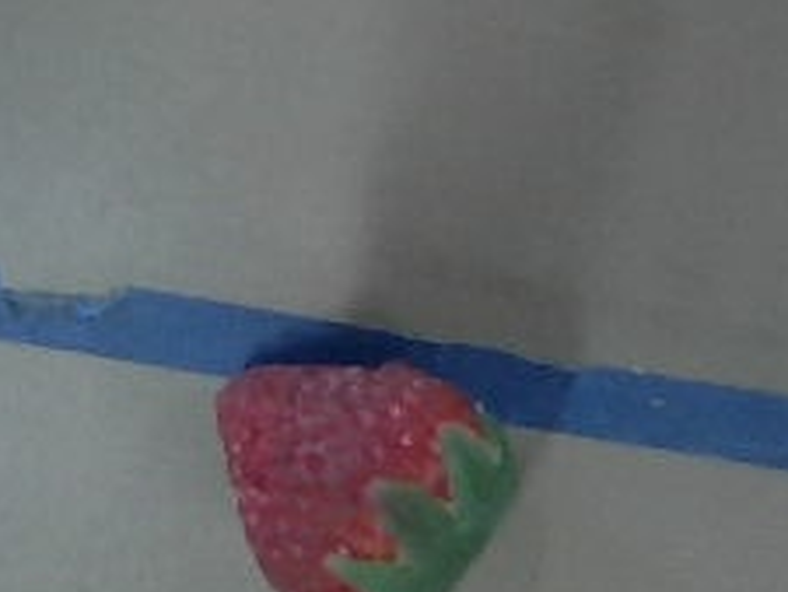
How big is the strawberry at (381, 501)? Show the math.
Real span ≈ 3.6 cm
Opposite edges: (229, 387), (467, 566)
Apparent span = √((467 − 229)² + (566 − 387)²) = 298 px
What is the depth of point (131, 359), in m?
0.20
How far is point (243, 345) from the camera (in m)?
0.20
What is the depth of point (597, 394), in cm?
20.1
